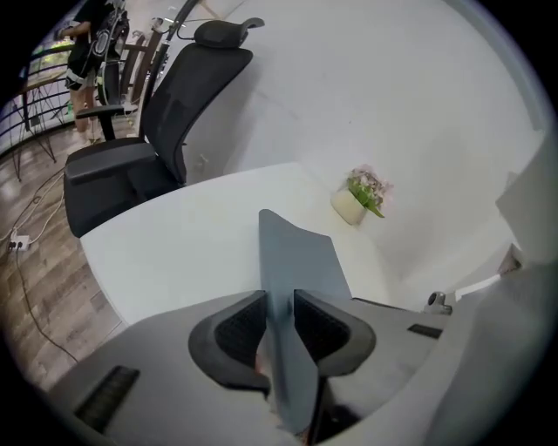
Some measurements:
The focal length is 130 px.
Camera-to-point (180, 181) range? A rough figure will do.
Around 19 inches.
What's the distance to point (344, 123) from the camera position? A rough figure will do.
Around 16 inches.
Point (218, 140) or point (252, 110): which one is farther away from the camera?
Point (218, 140).
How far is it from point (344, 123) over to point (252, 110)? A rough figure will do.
Around 17 inches.
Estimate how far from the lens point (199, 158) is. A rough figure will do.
Around 29 inches.
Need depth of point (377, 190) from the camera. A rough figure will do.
Around 13 inches.
